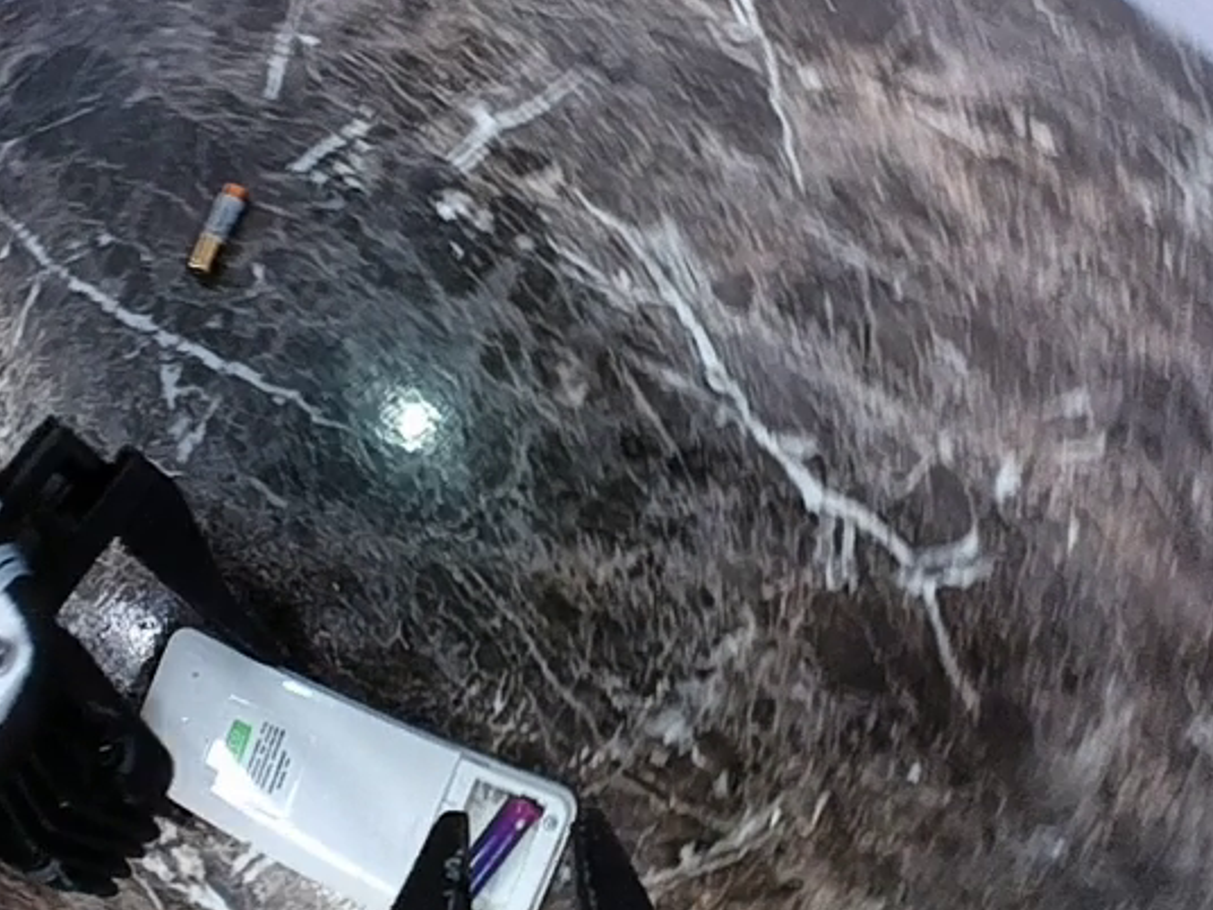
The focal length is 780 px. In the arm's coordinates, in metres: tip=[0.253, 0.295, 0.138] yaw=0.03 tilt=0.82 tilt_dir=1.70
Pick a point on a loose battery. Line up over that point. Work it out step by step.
Loose battery: at (218, 227)
Spot straight below the gripper: (569, 783)
Gap right in the picture ~ -0.140 m
Gap up in the picture ~ 0.207 m
Picture right, in the arm's axes = (cos(yaw), sin(yaw)) = (cos(0.03), sin(0.03)) = (1.000, 0.030)
Picture up, in the arm's axes = (-sin(yaw), cos(yaw)) = (-0.030, 1.000)
Move = gap right * picture right + gap up * picture up = -0.140 * (1.000, 0.030) + 0.207 * (-0.030, 1.000) = (-0.146, 0.203) m
New position = tip + move = (0.253, 0.295) + (-0.146, 0.203) = (0.107, 0.498) m
Distance to move = sqrt((-0.146)**2 + 0.203**2) = 0.250 m
Lined up before moving (within 0.02 m)? 0.250 >= 0.02, so no
